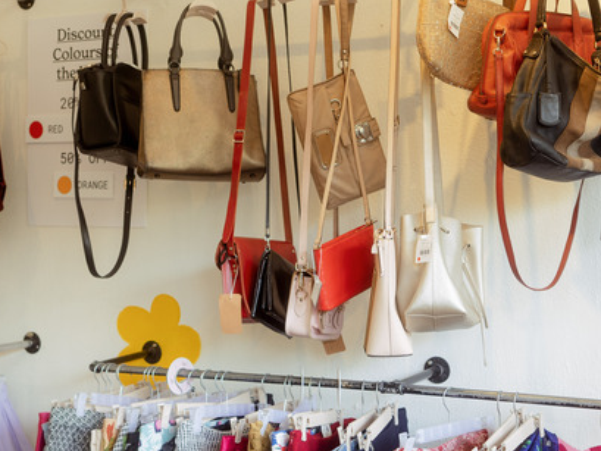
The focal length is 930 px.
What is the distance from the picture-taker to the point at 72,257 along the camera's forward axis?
117 inches

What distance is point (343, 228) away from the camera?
8.50ft

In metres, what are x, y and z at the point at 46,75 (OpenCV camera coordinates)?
(-0.82, -0.48, 2.98)

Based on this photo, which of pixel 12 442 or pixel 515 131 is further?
pixel 12 442

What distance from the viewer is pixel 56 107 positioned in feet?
9.71

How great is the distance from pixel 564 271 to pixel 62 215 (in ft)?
5.13

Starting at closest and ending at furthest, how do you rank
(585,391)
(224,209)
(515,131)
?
(515,131) → (585,391) → (224,209)

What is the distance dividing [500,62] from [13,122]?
68.3 inches

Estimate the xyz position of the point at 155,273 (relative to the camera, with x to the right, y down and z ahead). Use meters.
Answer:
(-0.45, 0.15, 2.84)

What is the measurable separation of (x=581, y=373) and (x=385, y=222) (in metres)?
0.65

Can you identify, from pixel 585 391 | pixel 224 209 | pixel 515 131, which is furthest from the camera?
pixel 224 209

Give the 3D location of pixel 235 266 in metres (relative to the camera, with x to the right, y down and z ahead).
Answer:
(-0.16, 0.10, 2.30)

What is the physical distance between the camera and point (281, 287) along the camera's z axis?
2325 mm

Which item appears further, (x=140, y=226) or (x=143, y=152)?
(x=140, y=226)

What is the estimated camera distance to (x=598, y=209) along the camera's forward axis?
2.31 m

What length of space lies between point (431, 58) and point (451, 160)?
0.47m

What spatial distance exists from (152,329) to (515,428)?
47.7 inches

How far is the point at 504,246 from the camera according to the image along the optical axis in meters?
2.30

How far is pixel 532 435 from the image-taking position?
2029mm

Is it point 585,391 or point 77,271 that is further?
point 77,271

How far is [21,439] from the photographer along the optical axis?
2.89 m

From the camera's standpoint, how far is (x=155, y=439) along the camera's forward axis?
220cm

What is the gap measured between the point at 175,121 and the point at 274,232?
494 millimetres
